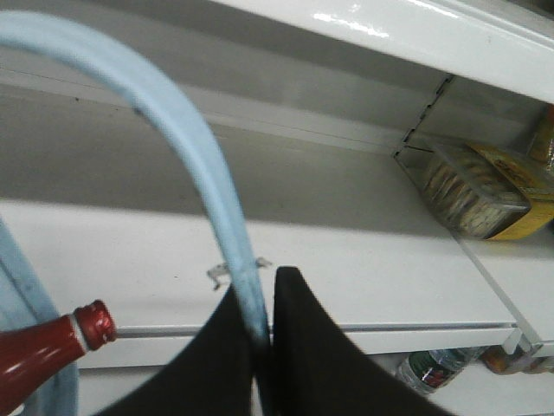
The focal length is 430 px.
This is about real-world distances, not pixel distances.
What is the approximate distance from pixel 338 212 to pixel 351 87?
0.21 m

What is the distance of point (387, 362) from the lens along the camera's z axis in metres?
0.49

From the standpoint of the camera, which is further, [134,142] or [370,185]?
[370,185]

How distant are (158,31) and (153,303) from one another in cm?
34.4

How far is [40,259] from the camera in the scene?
0.36m

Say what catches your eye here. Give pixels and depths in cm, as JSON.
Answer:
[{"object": "basket handle", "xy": [186, 147], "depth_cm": 9.2}]

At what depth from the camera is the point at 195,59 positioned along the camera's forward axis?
57.0 cm

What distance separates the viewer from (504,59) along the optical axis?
229mm

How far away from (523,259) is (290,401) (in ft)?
2.28

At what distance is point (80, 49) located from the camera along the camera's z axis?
0.09 meters

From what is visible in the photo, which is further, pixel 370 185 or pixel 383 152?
pixel 383 152

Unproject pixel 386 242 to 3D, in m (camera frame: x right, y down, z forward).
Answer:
(0.157, 0.071, 0.557)

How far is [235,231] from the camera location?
0.10 metres

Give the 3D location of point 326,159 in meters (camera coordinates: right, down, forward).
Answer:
(0.094, -0.045, 0.665)

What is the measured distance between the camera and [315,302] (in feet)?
0.31

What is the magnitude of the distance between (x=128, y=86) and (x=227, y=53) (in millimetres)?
512

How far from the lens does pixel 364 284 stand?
1.573ft

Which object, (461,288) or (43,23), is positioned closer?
(43,23)
